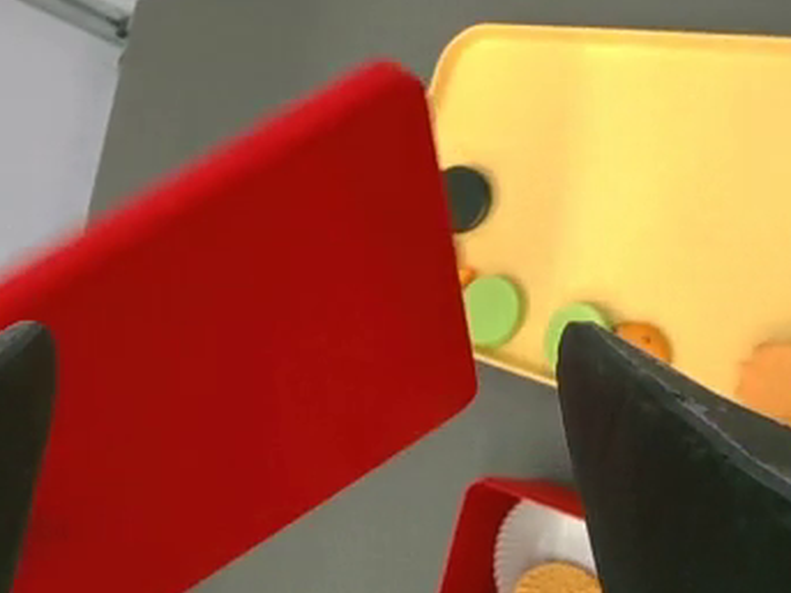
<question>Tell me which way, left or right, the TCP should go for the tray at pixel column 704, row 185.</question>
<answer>right</answer>
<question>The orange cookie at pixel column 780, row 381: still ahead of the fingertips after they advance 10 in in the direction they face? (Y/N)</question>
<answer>N</answer>
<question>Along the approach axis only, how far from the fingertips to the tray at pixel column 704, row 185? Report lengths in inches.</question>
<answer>10.3</answer>
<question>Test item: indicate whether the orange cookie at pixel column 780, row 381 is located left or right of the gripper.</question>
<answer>right</answer>
